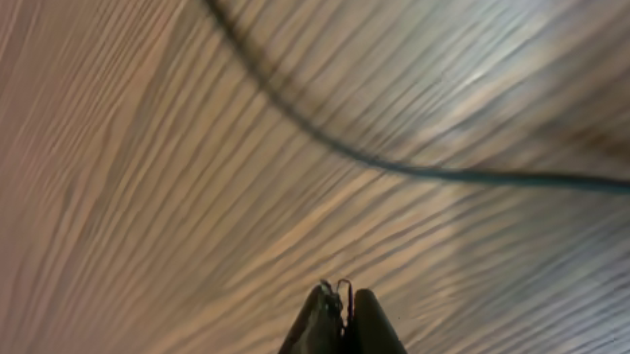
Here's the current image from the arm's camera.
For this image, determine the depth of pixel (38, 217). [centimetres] approximately 33.8 centimeters
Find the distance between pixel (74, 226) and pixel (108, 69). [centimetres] approximately 12.2 centimeters
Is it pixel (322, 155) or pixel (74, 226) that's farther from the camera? pixel (74, 226)
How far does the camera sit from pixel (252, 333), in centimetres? approximately 26.2 centimeters
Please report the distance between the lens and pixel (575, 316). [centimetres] approximately 17.0 centimeters
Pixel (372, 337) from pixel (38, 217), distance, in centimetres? approximately 34.1 centimeters
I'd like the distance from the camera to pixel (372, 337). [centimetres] approximately 7.0 centimeters
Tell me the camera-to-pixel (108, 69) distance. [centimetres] approximately 26.1 centimeters
